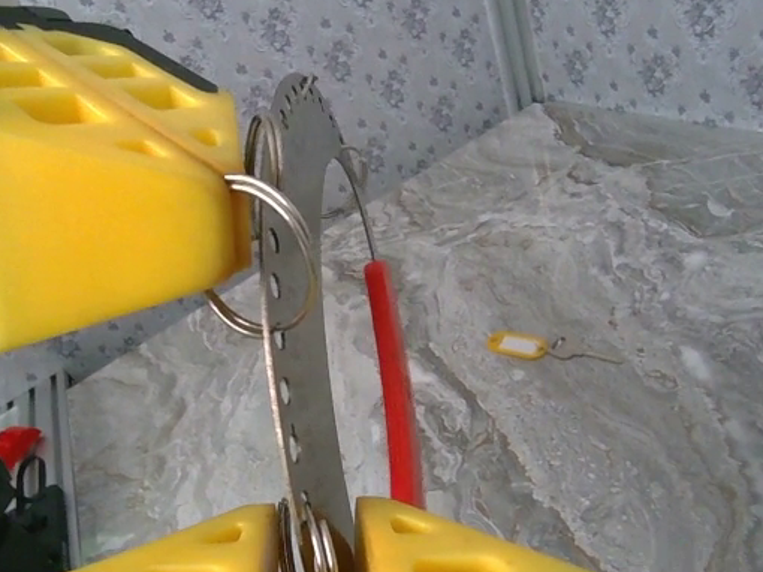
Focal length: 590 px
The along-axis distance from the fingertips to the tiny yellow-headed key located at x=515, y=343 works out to 33.6cm.
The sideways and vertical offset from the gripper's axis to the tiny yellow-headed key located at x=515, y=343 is 16.3cm to the right and 15.1cm down.
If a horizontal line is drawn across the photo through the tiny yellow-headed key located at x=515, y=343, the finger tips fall below it.
